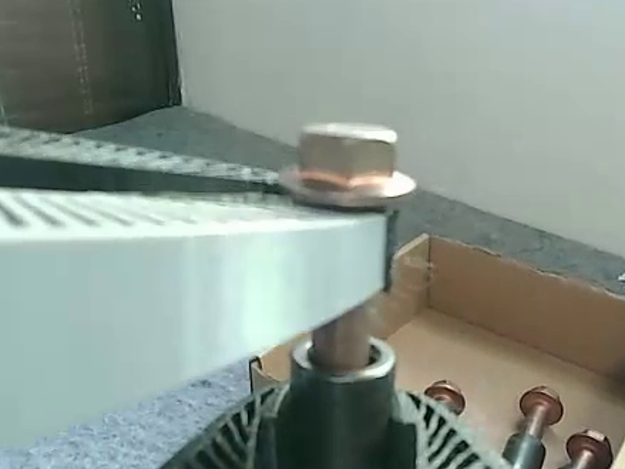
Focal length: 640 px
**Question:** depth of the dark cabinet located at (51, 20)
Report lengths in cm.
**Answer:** around 66.7 cm

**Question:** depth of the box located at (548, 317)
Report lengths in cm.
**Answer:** around 34.4 cm

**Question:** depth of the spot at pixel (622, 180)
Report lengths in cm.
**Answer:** around 43.9 cm

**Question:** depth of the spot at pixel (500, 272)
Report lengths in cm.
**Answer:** around 35.5 cm

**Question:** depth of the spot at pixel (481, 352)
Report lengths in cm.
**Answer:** around 35.6 cm

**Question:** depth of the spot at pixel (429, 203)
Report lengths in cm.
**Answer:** around 55.0 cm

